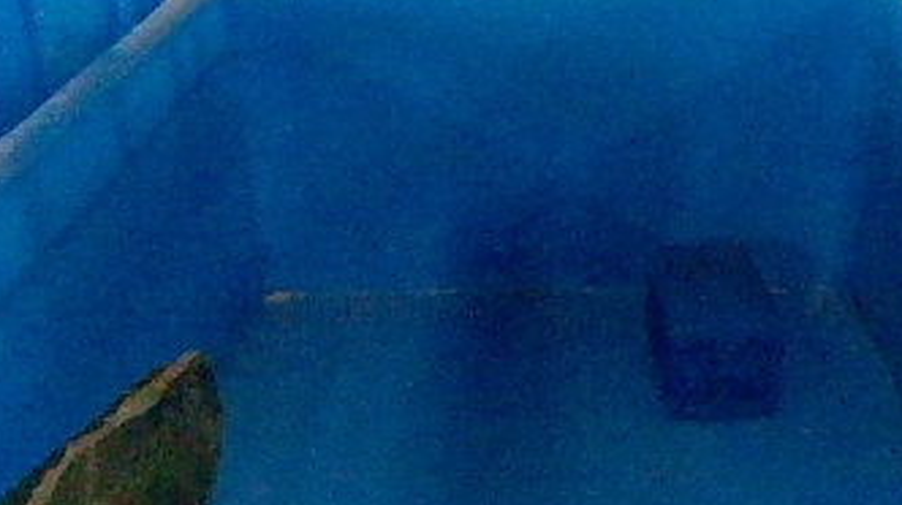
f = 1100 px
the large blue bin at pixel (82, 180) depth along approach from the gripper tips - 21.4 cm
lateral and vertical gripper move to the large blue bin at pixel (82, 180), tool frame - 15.9 cm to the left / 11.3 cm down
